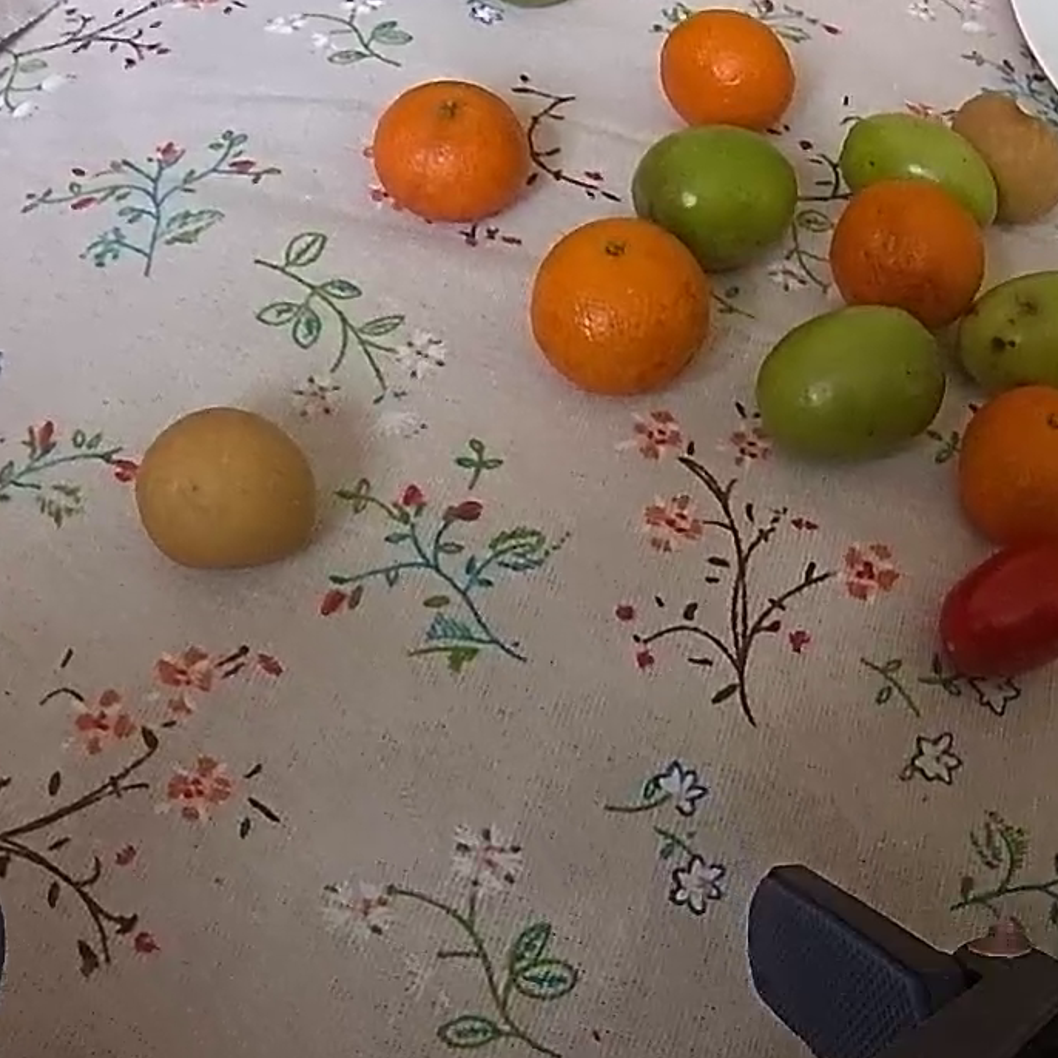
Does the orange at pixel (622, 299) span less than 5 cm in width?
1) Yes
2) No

1

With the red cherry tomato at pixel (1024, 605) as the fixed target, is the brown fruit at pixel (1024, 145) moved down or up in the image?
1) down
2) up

1

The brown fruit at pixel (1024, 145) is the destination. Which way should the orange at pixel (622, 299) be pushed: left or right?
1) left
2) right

2

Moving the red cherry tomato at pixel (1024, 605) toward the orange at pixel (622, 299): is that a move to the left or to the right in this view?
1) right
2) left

2

